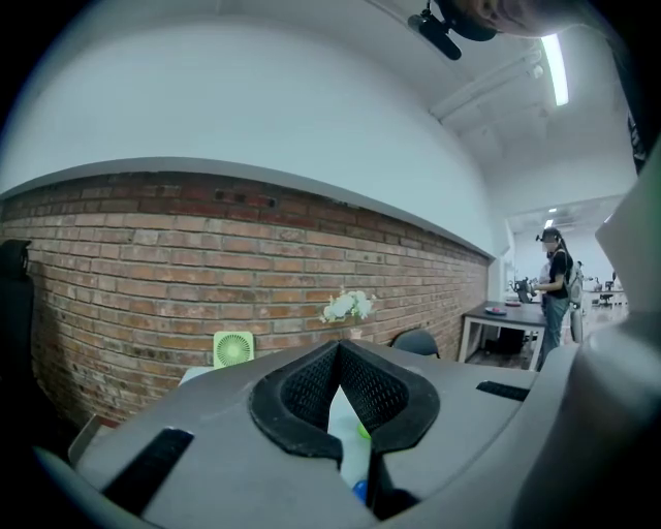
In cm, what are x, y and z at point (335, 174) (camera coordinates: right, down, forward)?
(-0.2, -32.0, 51.8)

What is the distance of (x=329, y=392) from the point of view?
89 mm

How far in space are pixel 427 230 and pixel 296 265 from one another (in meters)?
0.93

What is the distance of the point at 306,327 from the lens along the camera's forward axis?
1.920ft

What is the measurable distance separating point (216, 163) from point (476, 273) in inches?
96.69

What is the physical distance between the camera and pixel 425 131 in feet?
2.97

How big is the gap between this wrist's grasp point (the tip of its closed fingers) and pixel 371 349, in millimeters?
23

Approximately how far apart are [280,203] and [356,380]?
0.61 m

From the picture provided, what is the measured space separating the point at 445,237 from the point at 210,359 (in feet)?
4.97

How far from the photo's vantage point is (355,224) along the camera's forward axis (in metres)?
0.72

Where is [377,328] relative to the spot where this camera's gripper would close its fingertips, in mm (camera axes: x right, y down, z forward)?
(205, 278, 640)

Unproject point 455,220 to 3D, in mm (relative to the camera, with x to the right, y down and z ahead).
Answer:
(890, -315, 973)

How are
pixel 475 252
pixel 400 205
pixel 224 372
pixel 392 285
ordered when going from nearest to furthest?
pixel 224 372 < pixel 400 205 < pixel 392 285 < pixel 475 252

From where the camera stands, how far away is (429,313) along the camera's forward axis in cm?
97.7

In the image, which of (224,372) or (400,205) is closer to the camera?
(224,372)

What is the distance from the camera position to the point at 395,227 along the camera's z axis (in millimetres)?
847

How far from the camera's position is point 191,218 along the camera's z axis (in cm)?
41.6

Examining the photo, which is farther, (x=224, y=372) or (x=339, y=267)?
(x=339, y=267)

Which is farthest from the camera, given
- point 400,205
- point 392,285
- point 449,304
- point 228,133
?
point 449,304

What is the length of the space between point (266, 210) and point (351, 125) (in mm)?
533

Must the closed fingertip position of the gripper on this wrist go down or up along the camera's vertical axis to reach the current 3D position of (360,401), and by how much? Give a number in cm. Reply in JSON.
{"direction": "down", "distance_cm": 3.2}

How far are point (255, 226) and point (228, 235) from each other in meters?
0.10

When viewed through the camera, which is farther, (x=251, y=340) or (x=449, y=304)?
(x=449, y=304)

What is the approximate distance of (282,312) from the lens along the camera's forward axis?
1.798 feet

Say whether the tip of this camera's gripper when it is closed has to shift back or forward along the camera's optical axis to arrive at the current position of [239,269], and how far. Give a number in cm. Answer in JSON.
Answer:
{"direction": "forward", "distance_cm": 38.0}

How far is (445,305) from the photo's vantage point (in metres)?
1.10

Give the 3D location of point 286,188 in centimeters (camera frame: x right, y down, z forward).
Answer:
(-19.6, -29.9, 57.8)
